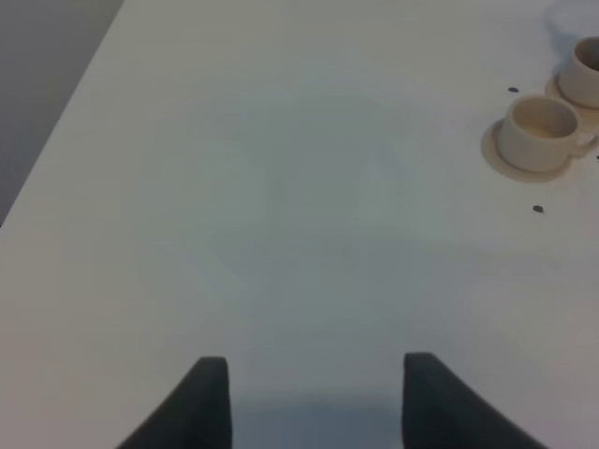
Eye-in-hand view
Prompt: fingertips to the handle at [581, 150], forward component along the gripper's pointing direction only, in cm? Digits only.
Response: 27.4

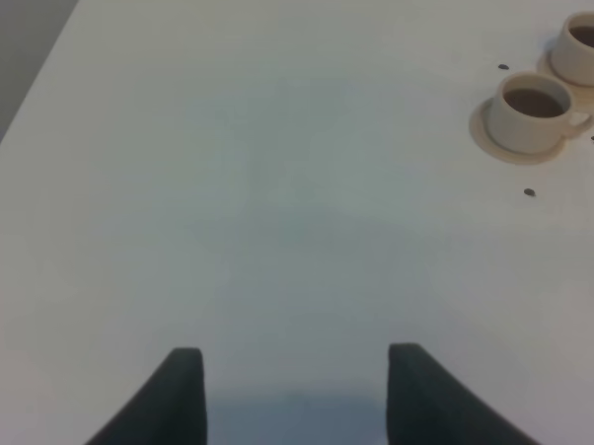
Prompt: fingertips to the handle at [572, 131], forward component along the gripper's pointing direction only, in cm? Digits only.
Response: 27.5

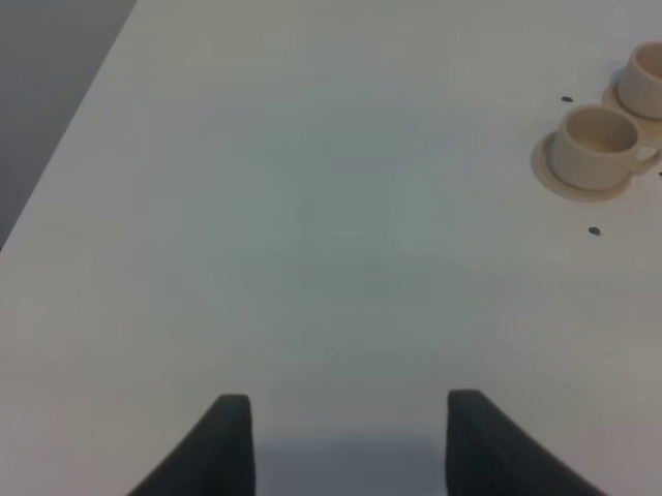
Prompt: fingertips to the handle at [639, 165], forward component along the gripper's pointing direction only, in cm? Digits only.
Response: 27.4

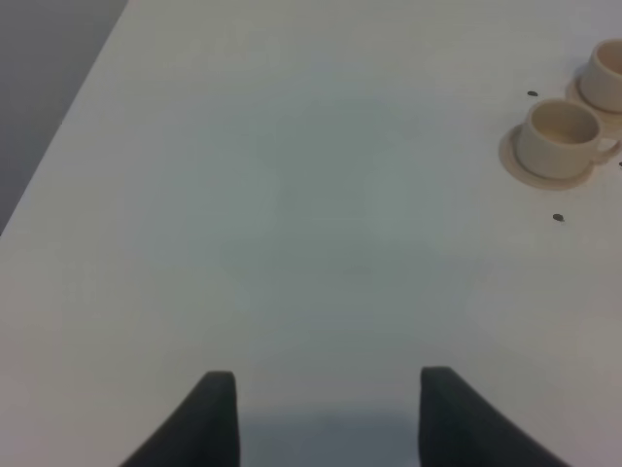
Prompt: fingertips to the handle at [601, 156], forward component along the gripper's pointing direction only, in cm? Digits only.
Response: 27.4

